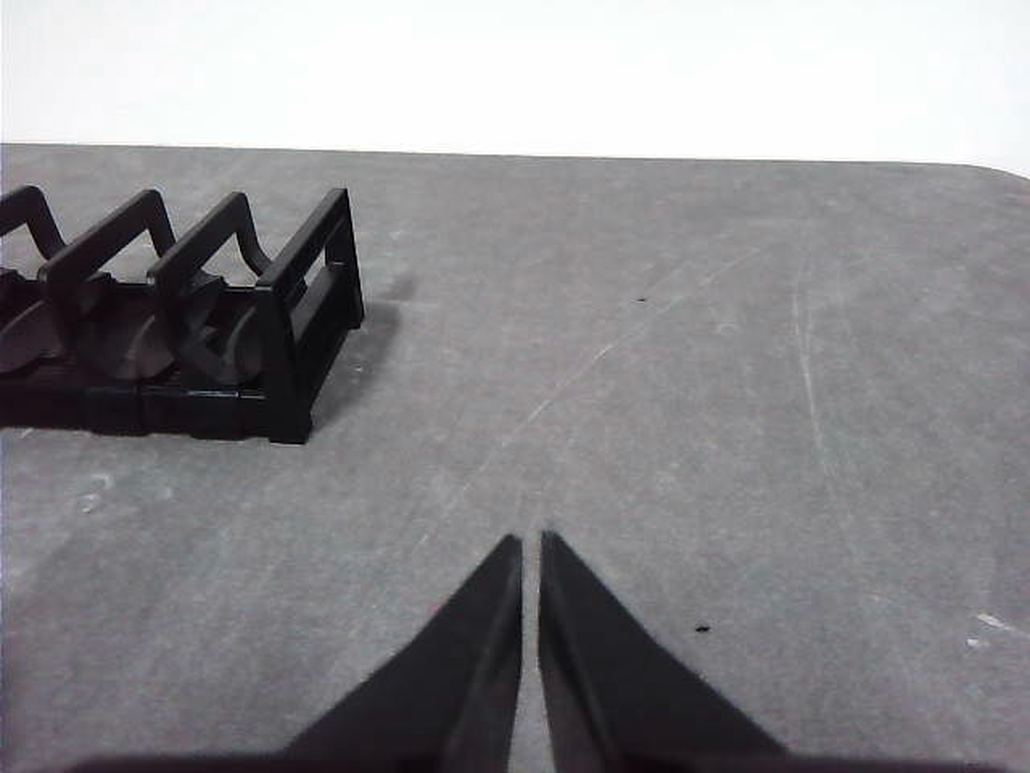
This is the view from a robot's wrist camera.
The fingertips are 0.113 m off the table.
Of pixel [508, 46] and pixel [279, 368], pixel [508, 46] is higher.
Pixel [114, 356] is 0.026 m above the table.
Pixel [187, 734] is 0.000 m above the table.
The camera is 0.207 m above the table.
